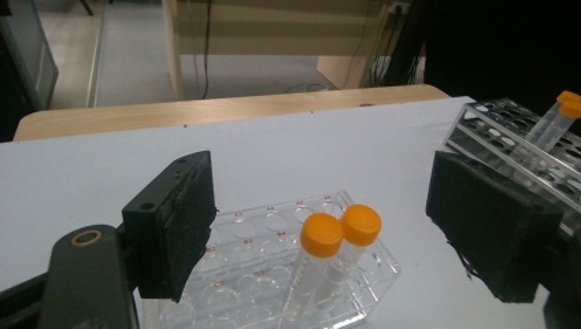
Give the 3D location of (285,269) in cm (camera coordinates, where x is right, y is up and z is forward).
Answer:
(-0.3, -6.6, 18.6)

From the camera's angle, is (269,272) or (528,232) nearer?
(528,232)

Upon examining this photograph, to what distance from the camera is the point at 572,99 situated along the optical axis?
0.335 metres

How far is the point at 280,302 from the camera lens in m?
0.168

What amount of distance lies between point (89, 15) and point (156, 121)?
3030 millimetres

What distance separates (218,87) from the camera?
6.287ft

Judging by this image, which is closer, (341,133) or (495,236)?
(495,236)

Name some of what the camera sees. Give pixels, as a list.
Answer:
- clear plastic rack (274,274)

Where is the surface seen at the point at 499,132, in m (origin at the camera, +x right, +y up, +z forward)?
(0.300, 0.046, 0.423)

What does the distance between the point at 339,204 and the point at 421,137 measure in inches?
11.98

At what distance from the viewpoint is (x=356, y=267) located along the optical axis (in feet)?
0.646

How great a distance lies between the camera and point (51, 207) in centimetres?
27.3

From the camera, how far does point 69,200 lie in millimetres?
282

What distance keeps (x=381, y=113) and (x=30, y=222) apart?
491 millimetres

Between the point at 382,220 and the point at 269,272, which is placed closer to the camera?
the point at 269,272

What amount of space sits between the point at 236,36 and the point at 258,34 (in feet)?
0.369

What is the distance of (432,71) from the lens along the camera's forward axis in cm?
147.3

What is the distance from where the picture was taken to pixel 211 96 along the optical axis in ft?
5.943
